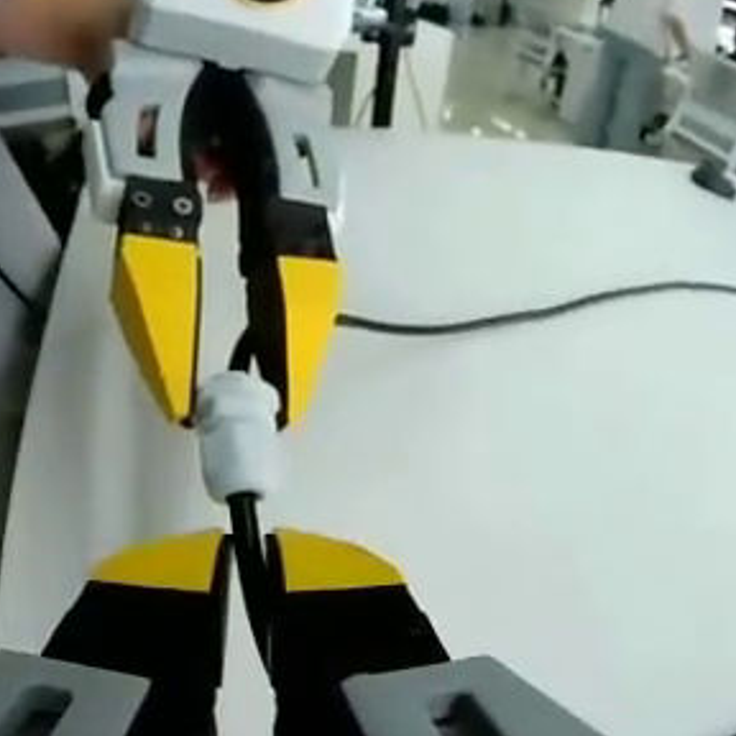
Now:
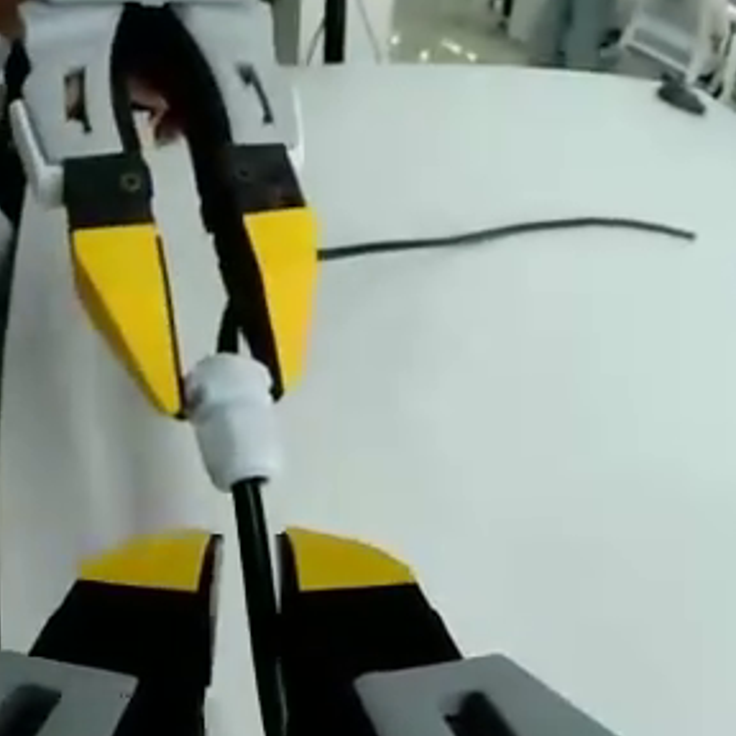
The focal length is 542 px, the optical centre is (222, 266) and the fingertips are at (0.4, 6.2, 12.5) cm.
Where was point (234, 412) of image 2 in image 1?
[239, 427]
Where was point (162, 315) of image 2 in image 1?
[189, 327]
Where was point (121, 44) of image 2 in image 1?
[194, 97]
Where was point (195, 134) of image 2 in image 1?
[246, 191]
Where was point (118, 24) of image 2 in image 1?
[195, 78]
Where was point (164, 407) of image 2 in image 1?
[174, 413]
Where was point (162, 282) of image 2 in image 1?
[195, 297]
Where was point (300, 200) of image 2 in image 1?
[332, 255]
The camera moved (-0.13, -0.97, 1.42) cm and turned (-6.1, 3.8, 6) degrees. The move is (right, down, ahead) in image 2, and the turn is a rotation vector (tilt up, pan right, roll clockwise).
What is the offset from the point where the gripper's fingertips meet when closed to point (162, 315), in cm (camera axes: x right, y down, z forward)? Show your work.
Same point in image 1: (189, 327)
Lens distortion: small
Without the rotation = (189, 327) rotated by (6.1, -3.8, -6) degrees = (157, 274)
Disparity in y = 274 - 315 = -41 px
Pixels from centre = 274 - 266 = 8 px
Depth = (focal length · move down - pixels from centre · move ahead) / disparity = (542 · (-0.97) - 8 · 1.42) / (-41) = (-525.74 - 11.36) / (-41) = -537.1 / (-41) = 13.1 cm
Right of the camera = (x - centre x) · depth / focal length = (162 - 222) · 13.1 / 542 = -1.5 cm
Down from the camera = (y - centre y) · depth / focal length = (315 - 266) · 13.1 / 542 = 1.2 cm
Offset = (right, down, depth) - fingertips = (-1.5, 1.2, 13.1) - (0.4, 6.2, 12.5) = (-1.9, -5.0, 0.6) cm
Between the fingers? no
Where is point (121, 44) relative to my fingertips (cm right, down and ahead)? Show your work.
Same point in image 1: (194, 97)
Lens distortion: too large to triangulate
Depth by eye ≈ 17.0 cm
Right of the camera ≈ -3.4 cm
Down from the camera ≈ -7.5 cm
Offset = (right, down, depth) - fingertips = (-3.4, -7.5, 17.0) - (0.4, 6.2, 12.5) = (-3.8, -13.7, 4.5) cm
Between the fingers? no
